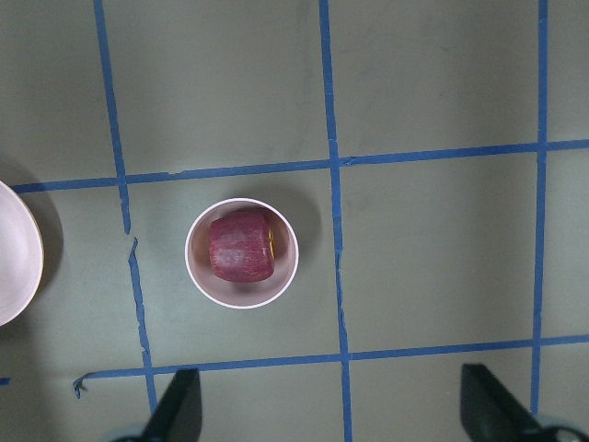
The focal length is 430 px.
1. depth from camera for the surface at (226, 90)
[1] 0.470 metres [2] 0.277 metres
[1]
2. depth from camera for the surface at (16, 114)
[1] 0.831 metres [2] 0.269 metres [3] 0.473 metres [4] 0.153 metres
[3]
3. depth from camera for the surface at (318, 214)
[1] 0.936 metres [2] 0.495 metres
[2]
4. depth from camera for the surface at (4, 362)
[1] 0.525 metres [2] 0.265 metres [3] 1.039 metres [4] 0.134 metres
[1]
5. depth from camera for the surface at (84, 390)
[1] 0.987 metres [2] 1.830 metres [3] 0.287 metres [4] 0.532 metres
[4]
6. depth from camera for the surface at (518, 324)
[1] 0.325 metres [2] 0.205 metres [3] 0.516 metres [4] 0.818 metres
[3]
